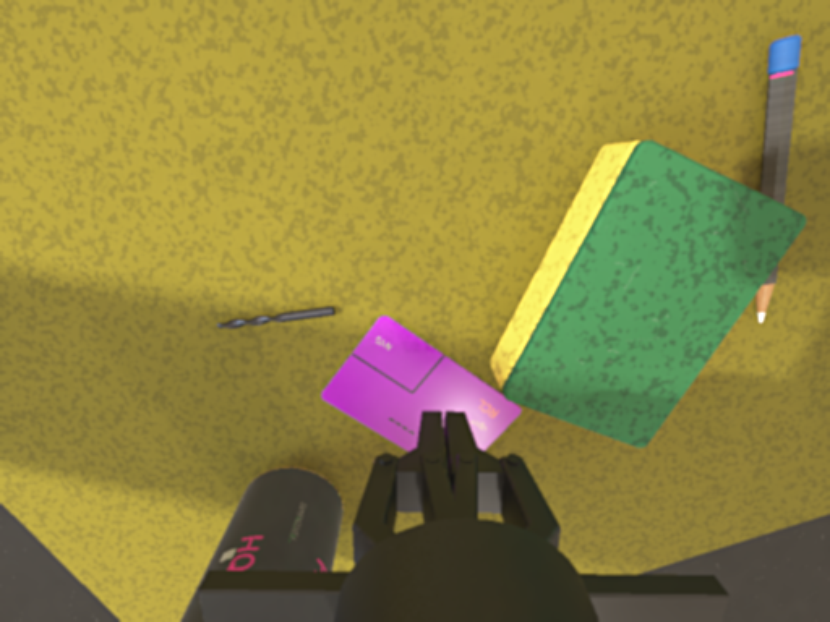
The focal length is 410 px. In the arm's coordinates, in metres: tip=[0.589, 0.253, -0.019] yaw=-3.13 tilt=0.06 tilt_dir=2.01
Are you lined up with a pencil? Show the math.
Pencil: pixel (777, 135)
Going straight down, the gripper lands at: (437, 386)
Offset right in the image ≈ 0.128 m
Offset up in the image ≈ 0.112 m
Image right, in the arm's axes = (cos(yaw), sin(yaw)) = (cos(-3.13), sin(-3.13)) = (-1.000, -0.012)
Image up, in the arm's axes = (-sin(yaw), cos(yaw)) = (0.012, -1.000)
Move = offset right × image right + offset up × image up = 0.128 × (-1.000, -0.012) + 0.112 × (0.012, -1.000) = (-0.127, -0.114) m
Goal = tip + move = (0.589, 0.253) + (-0.127, -0.114) = (0.462, 0.139) m
Distance to move = √((-0.127)² + (-0.114)²) = 0.171 m
Lined up (within 0.02 m)? 0.171 ≥ 0.02, so no
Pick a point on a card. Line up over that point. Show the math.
Card: pixel (410, 386)
Going straight down, the gripper lands at: (437, 386)
Offset right in the image ≈ -0.013 m
Offset up in the image ≈ 0.000 m
Image right, in the arm's axes = (cos(yaw), sin(yaw)) = (cos(-3.13), sin(-3.13)) = (-1.000, -0.012)
Image up, in the arm's axes = (-sin(yaw), cos(yaw)) = (0.012, -1.000)
Move = offset right × image right + offset up × image up = -0.013 × (-1.000, -0.012) + 0.000 × (0.012, -1.000) = (0.013, 0.000) m
Goal = tip + move = (0.589, 0.253) + (0.013, 0.000) = (0.602, 0.253) m
Distance to move = √(0.013² + 0.000²) = 0.013 m
Lined up before the move (within 0.02 m)? 0.013 < 0.02, so yes
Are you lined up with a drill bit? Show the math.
Drill bit: pixel (281, 318)
Going straight down, the gripper lands at: (437, 386)
Offset right in the image ≈ -0.071 m
Offset up in the image ≈ 0.037 m
Image right, in the arm's axes = (cos(yaw), sin(yaw)) = (cos(-3.13), sin(-3.13)) = (-1.000, -0.012)
Image up, in the arm's axes = (-sin(yaw), cos(yaw)) = (0.012, -1.000)
Move = offset right × image right + offset up × image up = -0.071 × (-1.000, -0.012) + 0.037 × (0.012, -1.000) = (0.071, -0.036) m
Goal = tip + move = (0.589, 0.253) + (0.071, -0.036) = (0.660, 0.217) m
Distance to move = √(0.071² + (-0.036)²) = 0.080 m
Lined up (within 0.02 m)? 0.080 ≥ 0.02, so no
